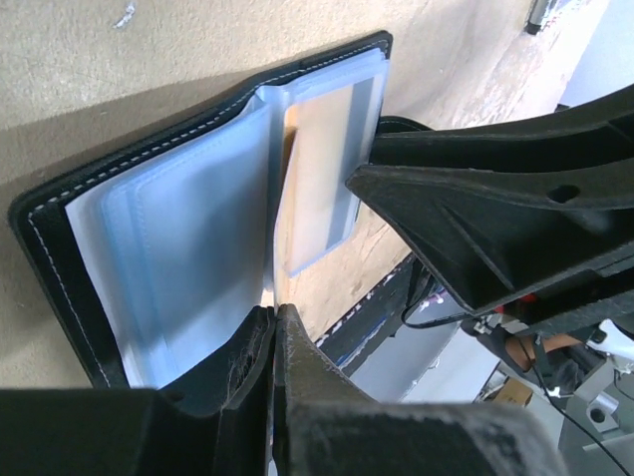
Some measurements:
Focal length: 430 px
1. Depth of pixel (215, 299) from the viewer, in centimeters? Tell me briefly.
Relative to the camera, pixel (215, 299) sits at a depth of 16 centimetres.
2. camera to pixel (526, 112) distance pls
I need it in centimeters. Tell me briefly.
Pixel (526, 112) has a depth from the camera of 46 centimetres.
3. What's the 3D distance pixel (79, 171) to pixel (482, 145), in centimeters? Tell me briefly.
As the crow flies, pixel (79, 171) to pixel (482, 145) is 15 centimetres.
4. In this image, is pixel (482, 145) over 9 centimetres away from the camera? Reply YES or NO.
YES
5. So how far away from us is pixel (289, 323) in this picture, in centimeters? Tell me briefly.
The distance between the lens and pixel (289, 323) is 12 centimetres.
